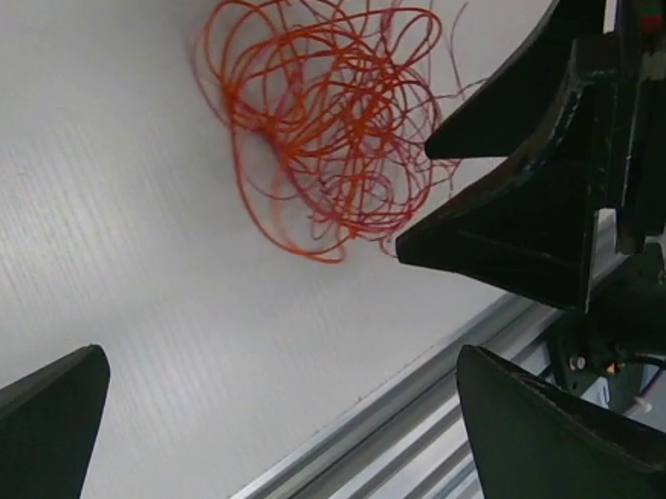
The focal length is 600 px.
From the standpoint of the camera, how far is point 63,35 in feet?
0.862

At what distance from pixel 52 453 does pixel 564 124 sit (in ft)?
0.556

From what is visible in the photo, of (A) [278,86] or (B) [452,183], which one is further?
(B) [452,183]

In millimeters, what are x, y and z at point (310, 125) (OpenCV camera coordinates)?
(-15, -71, 349)

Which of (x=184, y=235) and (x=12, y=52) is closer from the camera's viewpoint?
(x=12, y=52)

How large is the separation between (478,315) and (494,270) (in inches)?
8.20

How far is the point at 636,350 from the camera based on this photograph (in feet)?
1.718

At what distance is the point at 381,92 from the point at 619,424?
316 mm

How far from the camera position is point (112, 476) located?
273 millimetres

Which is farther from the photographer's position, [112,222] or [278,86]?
[278,86]

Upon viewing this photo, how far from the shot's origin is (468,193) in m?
0.241

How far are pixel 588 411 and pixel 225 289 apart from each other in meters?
0.237

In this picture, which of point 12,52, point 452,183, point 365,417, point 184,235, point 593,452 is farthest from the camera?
point 452,183

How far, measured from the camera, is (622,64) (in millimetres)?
176

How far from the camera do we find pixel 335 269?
36.2 cm

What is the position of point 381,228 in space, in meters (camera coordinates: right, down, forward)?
(0.028, -0.013, 0.386)

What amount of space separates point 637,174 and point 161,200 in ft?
0.672

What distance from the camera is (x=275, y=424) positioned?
33.4 cm

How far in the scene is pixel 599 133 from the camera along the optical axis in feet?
0.606

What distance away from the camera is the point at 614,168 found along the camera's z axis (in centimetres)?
18.9

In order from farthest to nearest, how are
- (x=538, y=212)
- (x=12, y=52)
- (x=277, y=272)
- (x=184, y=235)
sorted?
(x=277, y=272) → (x=184, y=235) → (x=12, y=52) → (x=538, y=212)

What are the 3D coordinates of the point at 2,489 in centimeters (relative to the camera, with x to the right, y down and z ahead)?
(-5.3, 3.8, 8.8)

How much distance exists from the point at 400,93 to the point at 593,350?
29.3 cm
